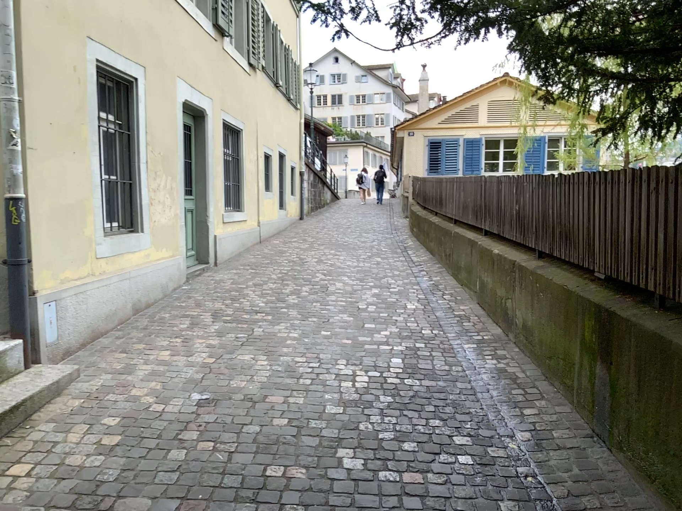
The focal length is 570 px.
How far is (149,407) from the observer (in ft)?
10.8

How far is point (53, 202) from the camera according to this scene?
154 inches

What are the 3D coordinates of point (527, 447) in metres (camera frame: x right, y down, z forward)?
(0.99, 0.99, 2.93)

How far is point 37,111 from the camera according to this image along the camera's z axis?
3699mm

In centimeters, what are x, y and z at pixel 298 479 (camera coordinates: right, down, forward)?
(-17, 102, 259)

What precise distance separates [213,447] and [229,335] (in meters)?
1.94

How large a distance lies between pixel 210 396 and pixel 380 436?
1102 millimetres

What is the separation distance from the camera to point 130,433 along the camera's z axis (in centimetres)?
295

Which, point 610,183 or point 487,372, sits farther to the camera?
point 487,372

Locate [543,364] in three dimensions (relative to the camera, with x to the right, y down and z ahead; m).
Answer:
(1.44, 0.76, 3.93)

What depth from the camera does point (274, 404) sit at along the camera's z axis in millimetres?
3395

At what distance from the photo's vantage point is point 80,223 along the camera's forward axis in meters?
4.30

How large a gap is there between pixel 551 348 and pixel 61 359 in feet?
10.9

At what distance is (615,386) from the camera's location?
2789 millimetres

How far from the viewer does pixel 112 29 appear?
4961 millimetres

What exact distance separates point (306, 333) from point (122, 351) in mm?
1493

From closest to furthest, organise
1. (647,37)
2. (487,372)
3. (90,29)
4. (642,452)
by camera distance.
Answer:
(642,452) → (647,37) → (487,372) → (90,29)

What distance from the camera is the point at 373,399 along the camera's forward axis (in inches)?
139

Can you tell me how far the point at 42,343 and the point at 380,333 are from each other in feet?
8.59

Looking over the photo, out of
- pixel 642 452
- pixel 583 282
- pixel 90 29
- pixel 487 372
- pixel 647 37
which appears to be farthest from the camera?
pixel 90 29

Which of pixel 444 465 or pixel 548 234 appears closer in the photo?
pixel 444 465

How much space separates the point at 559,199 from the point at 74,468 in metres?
3.22

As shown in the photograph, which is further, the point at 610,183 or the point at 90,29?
the point at 90,29
